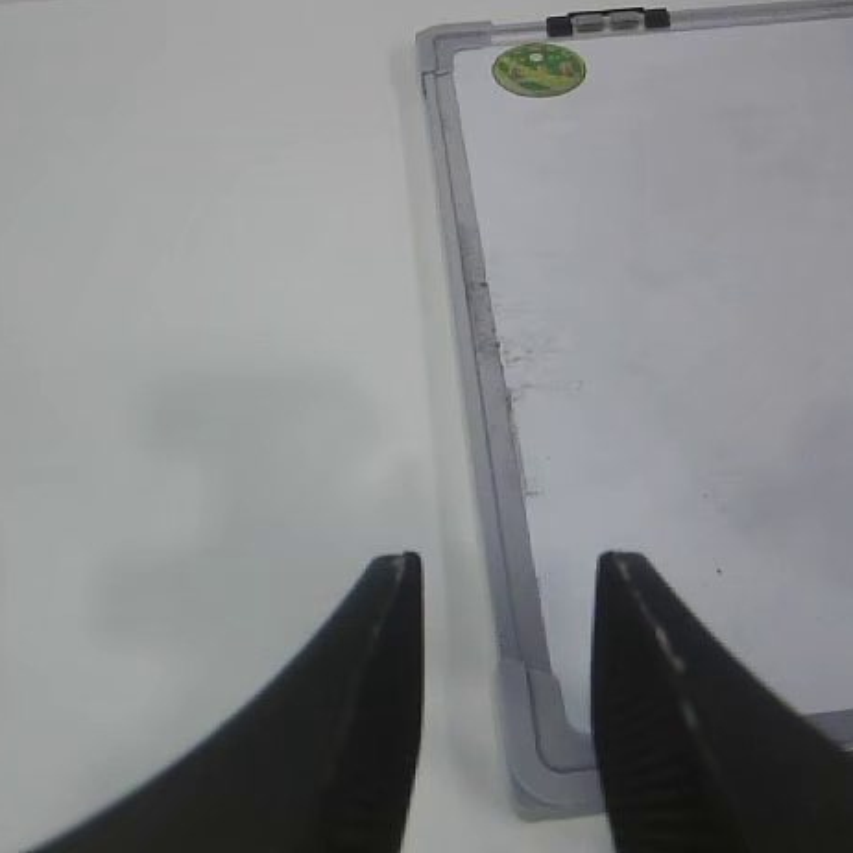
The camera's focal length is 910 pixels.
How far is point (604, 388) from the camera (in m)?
0.389
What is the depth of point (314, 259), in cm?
44.5
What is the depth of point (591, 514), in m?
0.351
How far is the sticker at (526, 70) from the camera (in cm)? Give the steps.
Actual span ≈ 5.4 cm
Edge pixels: (493, 70), (586, 70)
Span in the image = 586 - 493 = 93 px
Depth = focal length × actual span / span in the image = 910 × 5.4 / 93 = 52.8 cm
